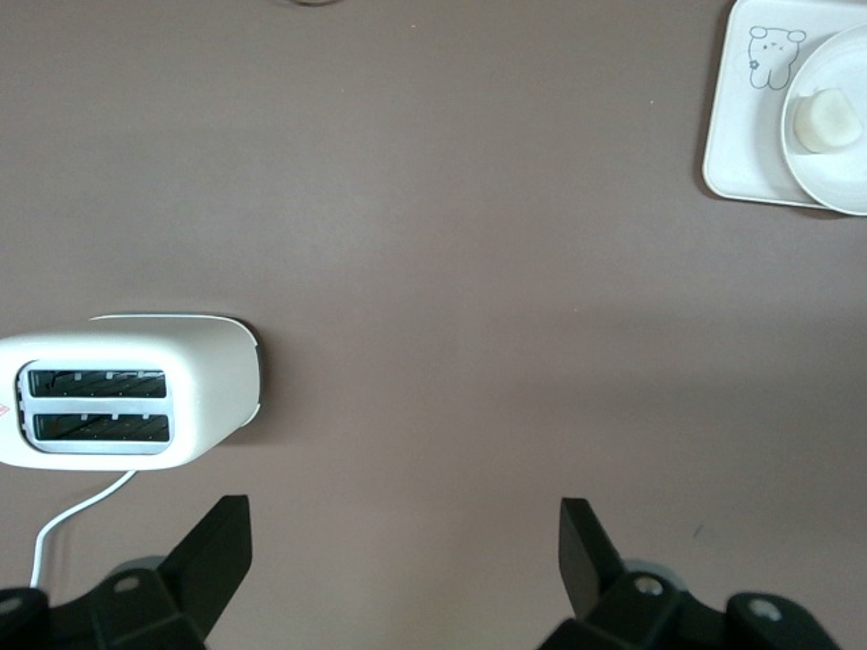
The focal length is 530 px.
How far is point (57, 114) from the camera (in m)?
0.594
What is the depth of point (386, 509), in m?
0.641
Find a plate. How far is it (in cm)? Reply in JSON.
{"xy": [832, 187], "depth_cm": 57.8}
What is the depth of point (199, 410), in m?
0.480
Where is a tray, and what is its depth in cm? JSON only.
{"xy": [740, 148], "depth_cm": 57.7}
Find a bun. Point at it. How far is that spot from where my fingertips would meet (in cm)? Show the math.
Where the fingertips would meet: at (404, 529), depth ≈ 16.4 cm
Bun: at (824, 118), depth ≈ 55.6 cm
Ahead = object depth − fingertip depth = 55.6 − 16.4 = 39.2 cm
Right of the fingertips ≈ 42.3 cm
Down from the fingertips ≈ -28.9 cm
Distance = √(ahead² + right² + down²) = √(39.2² + 42.3² + (-28.9)²) = 64.5 cm
